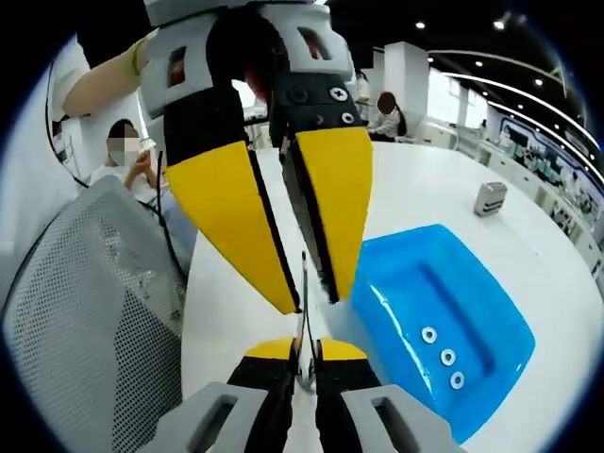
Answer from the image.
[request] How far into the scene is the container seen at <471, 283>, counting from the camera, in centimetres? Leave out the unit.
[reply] 13.7
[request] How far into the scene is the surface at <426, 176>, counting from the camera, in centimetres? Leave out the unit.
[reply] 41.8
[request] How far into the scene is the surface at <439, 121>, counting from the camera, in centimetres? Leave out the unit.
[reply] 340.1
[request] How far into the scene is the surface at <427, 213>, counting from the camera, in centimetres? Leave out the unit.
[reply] 28.5
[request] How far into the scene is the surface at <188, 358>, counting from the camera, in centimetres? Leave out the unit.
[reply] 13.0
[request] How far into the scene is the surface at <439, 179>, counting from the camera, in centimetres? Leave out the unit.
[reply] 40.7
